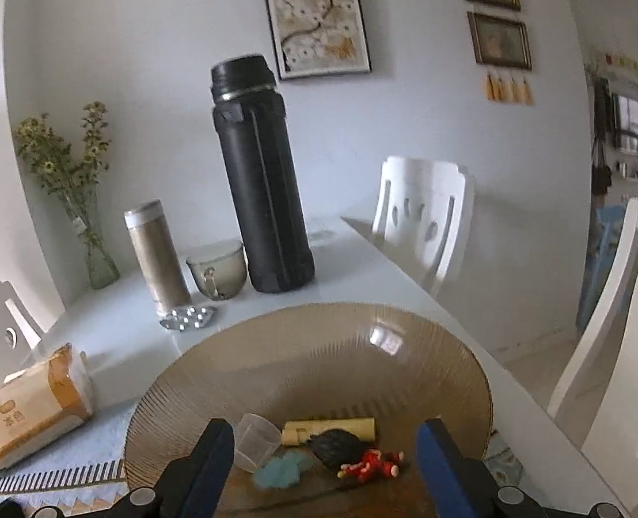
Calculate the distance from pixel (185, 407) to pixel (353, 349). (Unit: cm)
About 16.4 cm
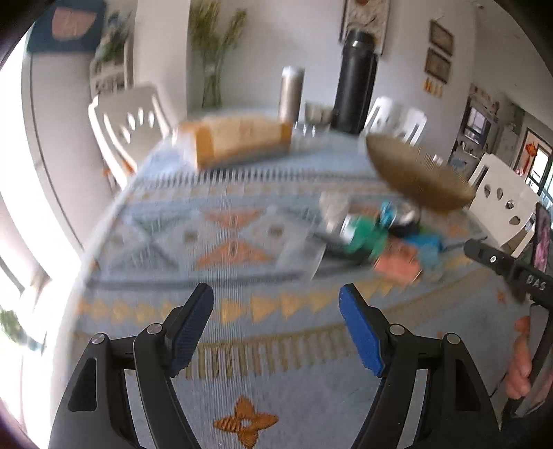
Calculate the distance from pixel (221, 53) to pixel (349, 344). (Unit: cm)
About 104.3 cm
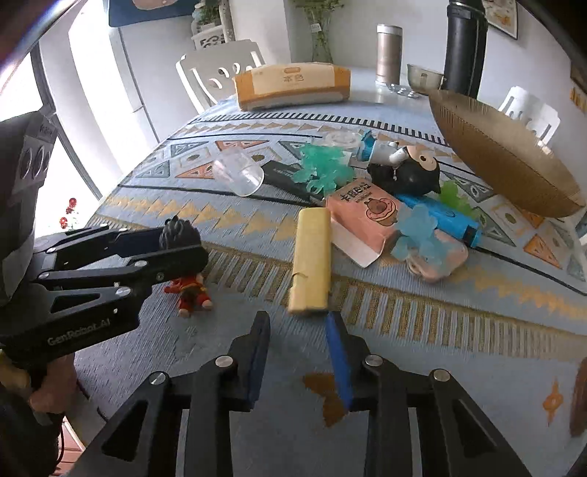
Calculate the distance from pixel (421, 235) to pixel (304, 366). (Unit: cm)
About 10.3 cm
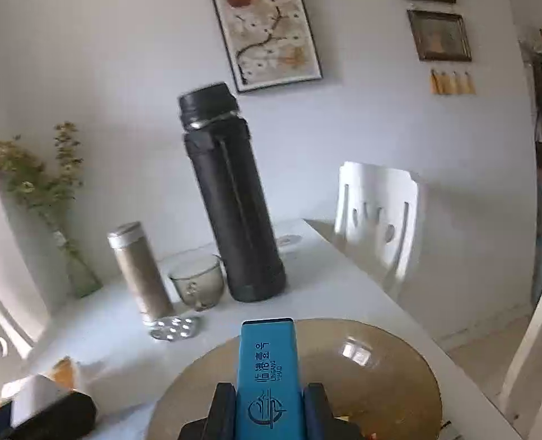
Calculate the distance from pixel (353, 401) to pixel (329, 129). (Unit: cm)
About 85.1 cm
